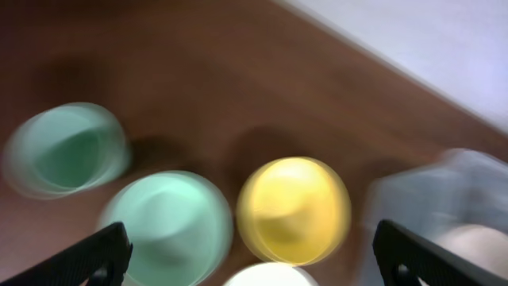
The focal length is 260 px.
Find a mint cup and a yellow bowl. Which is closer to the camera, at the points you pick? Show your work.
Mint cup: at (66, 157), depth ≈ 30.1 cm
Yellow bowl: at (294, 210), depth ≈ 34.2 cm
Depths: 30.1 < 34.2
Closer to the camera: mint cup
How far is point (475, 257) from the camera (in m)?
0.331
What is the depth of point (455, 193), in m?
0.318
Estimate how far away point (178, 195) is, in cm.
31.7
